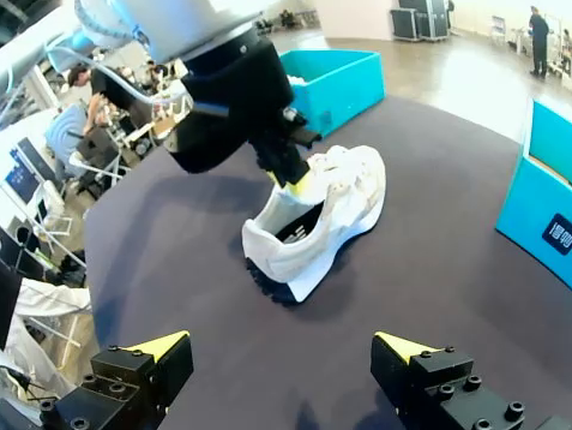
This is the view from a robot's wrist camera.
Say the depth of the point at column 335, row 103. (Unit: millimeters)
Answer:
~537 millimeters
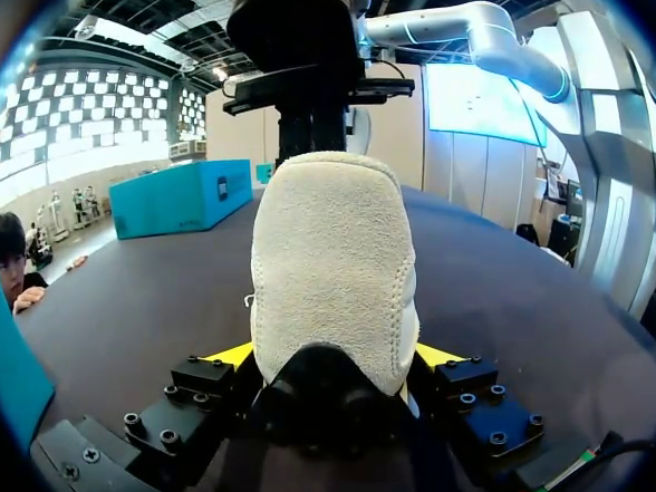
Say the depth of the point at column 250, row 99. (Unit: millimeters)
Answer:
~135 millimeters
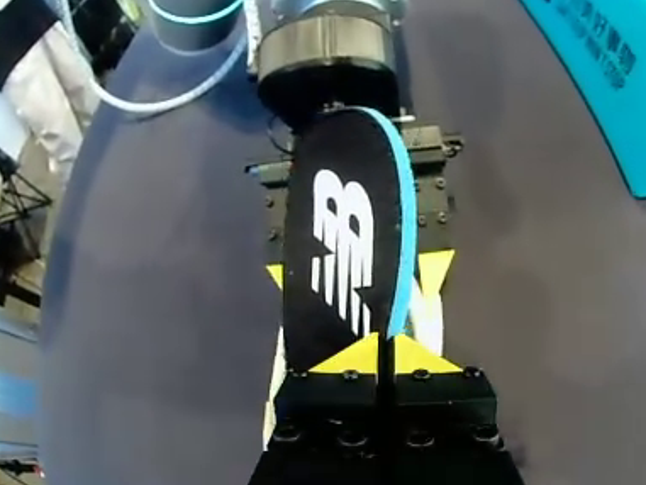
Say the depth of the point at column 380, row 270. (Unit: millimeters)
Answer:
~119 millimeters
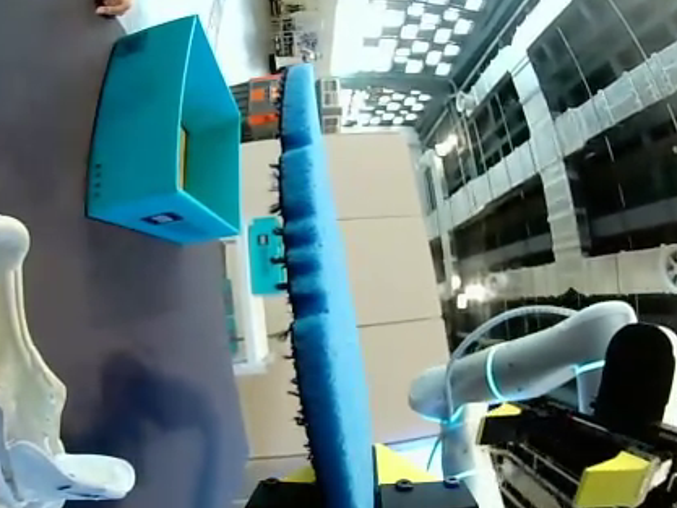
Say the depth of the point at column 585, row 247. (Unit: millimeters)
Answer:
~4365 millimeters
